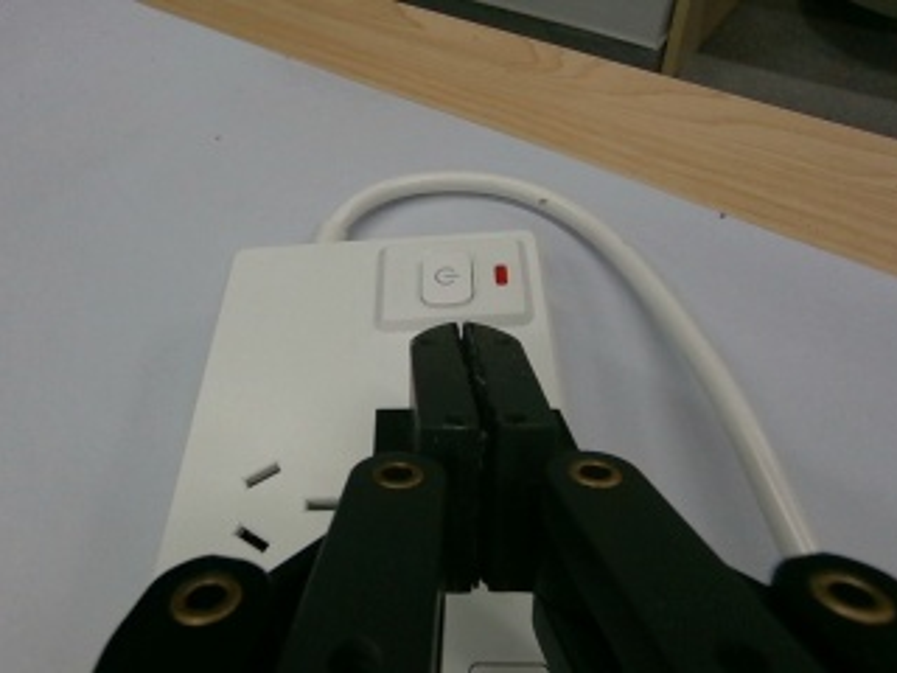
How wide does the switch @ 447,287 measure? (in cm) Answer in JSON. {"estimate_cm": 1.3}
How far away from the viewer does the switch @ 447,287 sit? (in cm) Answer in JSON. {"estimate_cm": 15.3}
